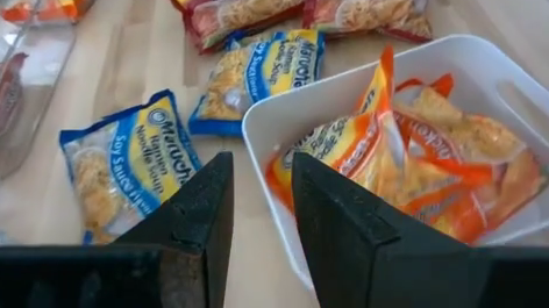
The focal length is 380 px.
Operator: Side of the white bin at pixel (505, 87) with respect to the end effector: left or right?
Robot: right
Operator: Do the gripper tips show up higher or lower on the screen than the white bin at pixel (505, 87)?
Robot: lower
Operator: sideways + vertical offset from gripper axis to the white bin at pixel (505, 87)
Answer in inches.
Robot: right 7.3 inches / down 1.0 inches
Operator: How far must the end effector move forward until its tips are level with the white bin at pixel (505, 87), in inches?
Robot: 6.2 inches
